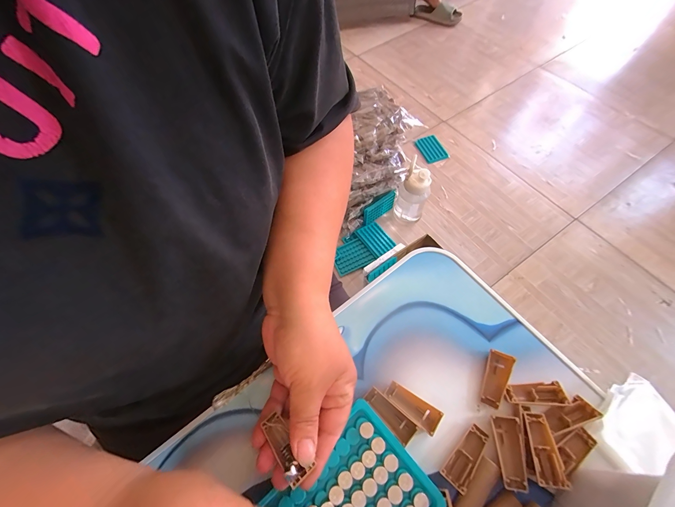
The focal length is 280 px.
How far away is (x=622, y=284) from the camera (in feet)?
2.724

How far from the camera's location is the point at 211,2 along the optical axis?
138 millimetres

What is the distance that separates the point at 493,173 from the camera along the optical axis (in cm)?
103.7

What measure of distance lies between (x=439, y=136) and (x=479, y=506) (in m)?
1.185

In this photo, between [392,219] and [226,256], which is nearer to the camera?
[226,256]

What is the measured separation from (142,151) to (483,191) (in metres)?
1.075

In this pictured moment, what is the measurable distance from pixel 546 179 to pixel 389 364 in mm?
1083

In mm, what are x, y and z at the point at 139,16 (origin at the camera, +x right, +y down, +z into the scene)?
(-90, -107, 129)

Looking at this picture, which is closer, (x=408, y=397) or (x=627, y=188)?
(x=408, y=397)

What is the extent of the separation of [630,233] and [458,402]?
105.2 cm

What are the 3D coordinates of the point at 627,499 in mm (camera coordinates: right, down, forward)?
(185, 157, 182)

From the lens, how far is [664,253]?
858 mm

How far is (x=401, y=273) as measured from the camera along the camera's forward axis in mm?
314

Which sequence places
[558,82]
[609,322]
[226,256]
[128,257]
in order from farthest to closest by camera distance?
1. [558,82]
2. [609,322]
3. [226,256]
4. [128,257]

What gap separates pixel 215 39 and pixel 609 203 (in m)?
1.291

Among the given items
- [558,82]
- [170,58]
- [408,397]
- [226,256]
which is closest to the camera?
[170,58]

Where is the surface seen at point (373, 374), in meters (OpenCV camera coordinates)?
(0.034, 0.115, 0.270)

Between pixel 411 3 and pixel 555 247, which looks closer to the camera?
pixel 555 247

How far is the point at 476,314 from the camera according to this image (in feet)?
0.949

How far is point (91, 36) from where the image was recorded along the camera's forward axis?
12.0cm

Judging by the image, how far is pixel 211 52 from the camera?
14.7 centimetres

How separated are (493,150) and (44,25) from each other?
48.90 inches

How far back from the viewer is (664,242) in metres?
0.873
